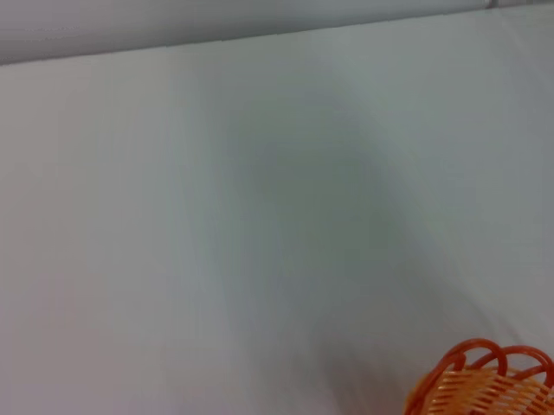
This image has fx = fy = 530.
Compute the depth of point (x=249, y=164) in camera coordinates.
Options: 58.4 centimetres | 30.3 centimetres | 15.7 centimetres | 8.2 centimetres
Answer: 30.3 centimetres
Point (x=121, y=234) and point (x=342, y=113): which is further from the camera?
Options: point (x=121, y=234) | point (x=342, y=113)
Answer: point (x=342, y=113)
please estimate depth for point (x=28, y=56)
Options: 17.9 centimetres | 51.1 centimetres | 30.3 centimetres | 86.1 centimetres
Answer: 30.3 centimetres
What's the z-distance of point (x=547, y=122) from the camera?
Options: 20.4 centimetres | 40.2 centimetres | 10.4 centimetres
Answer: 40.2 centimetres
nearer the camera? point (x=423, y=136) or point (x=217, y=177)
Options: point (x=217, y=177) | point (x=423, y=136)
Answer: point (x=217, y=177)
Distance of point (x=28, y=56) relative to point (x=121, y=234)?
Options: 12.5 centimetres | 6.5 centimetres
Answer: 12.5 centimetres
